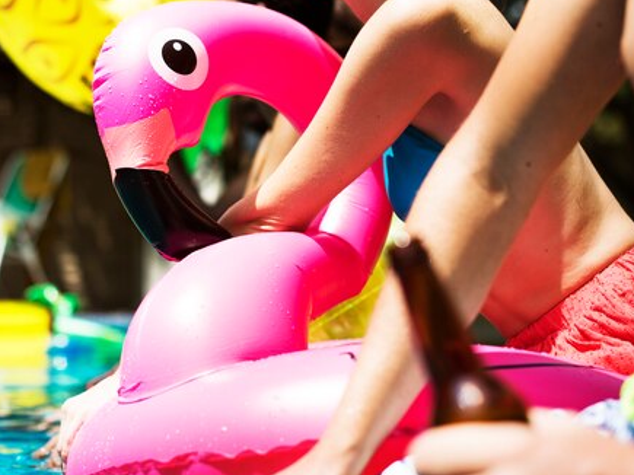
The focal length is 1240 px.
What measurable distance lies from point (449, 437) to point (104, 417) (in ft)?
3.39

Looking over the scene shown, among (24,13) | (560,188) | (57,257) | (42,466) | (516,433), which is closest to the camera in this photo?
(516,433)

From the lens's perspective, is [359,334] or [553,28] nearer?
[553,28]

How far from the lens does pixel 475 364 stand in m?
0.95

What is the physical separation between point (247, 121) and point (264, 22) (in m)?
2.15

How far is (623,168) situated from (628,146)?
0.95ft

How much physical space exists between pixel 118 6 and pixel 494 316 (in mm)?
2863

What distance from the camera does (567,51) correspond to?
125cm

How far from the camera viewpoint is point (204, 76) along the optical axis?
2035 millimetres

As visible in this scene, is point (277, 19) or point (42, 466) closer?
point (277, 19)

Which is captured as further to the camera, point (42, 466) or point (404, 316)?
point (42, 466)

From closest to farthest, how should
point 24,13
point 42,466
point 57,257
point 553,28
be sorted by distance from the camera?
point 553,28 → point 42,466 → point 24,13 → point 57,257

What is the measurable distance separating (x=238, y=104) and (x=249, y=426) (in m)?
2.73

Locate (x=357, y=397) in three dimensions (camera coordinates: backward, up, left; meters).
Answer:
(-1.26, -0.16, -0.04)

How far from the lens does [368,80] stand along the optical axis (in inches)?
70.4

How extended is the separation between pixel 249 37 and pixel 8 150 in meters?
11.4

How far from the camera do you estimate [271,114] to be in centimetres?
358

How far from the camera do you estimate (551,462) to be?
87cm

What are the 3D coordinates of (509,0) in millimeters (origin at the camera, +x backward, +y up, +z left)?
(-9352, 1787, -1451)

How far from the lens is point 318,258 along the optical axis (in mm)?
1970

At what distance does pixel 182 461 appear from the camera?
5.48 feet

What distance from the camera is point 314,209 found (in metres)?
1.97

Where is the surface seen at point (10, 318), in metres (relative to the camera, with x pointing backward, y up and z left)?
(-6.66, -0.44, 1.66)
